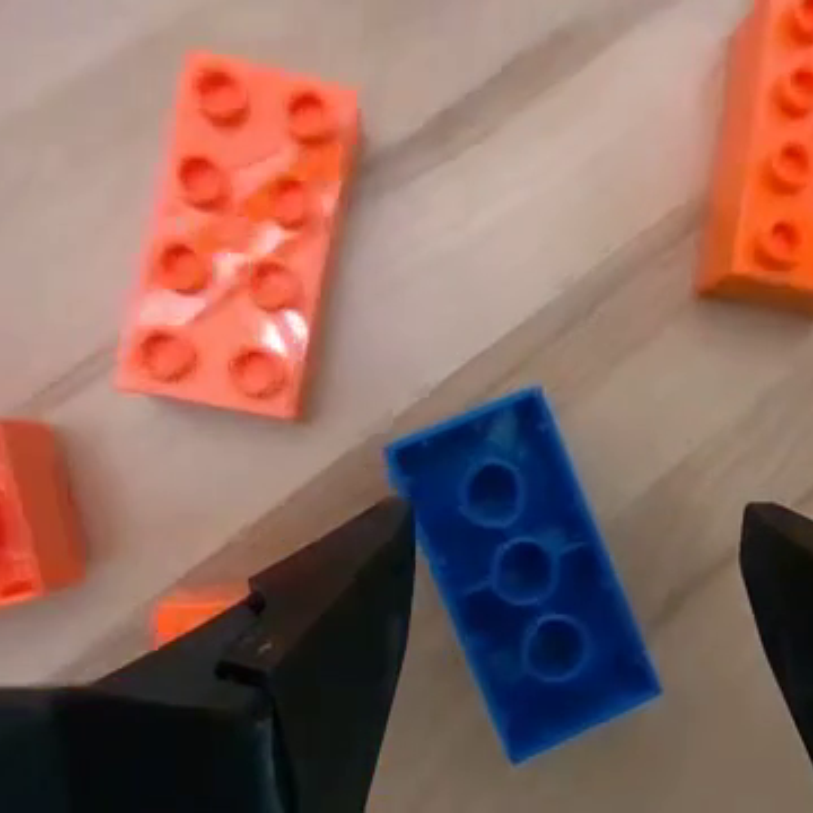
Input: The orange brick located at column 217, row 346 is the destination. Which way should the small blue block located at column 484, row 475 be pushed: left or right?
Output: left
Input: is the orange brick located at column 217, row 346 down or up from the small blue block located at column 484, row 475 in the photo? one word answer
Output: up
